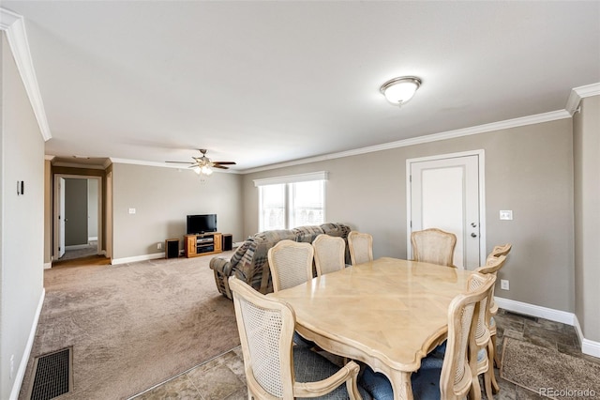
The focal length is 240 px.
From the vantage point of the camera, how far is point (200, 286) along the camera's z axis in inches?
163

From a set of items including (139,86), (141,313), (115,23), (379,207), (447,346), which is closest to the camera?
(447,346)

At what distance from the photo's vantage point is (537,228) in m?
3.00

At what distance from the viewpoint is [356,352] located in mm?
1183

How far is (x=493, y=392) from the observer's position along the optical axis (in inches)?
71.2

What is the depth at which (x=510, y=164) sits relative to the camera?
3191mm

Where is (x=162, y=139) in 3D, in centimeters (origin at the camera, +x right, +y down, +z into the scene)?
(-228, -100, 403)

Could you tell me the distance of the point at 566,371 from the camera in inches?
80.5

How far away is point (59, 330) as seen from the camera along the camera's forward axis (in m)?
2.74

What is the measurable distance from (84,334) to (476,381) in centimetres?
360

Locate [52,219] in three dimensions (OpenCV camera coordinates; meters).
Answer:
(-6.00, 0.47, 5.91)

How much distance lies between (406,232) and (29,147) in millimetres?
4852

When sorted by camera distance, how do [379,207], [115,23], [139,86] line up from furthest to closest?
1. [379,207]
2. [139,86]
3. [115,23]

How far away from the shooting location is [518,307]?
10.2 ft

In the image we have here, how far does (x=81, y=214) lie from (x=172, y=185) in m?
4.42

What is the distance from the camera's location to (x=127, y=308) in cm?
331

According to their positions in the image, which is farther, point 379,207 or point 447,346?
point 379,207

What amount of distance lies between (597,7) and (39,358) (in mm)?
4833

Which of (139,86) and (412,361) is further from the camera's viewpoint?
(139,86)

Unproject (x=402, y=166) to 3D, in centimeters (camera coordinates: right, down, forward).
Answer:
(177, -57, 420)

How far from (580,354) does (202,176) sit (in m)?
7.65

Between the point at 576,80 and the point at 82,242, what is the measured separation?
38.9 ft
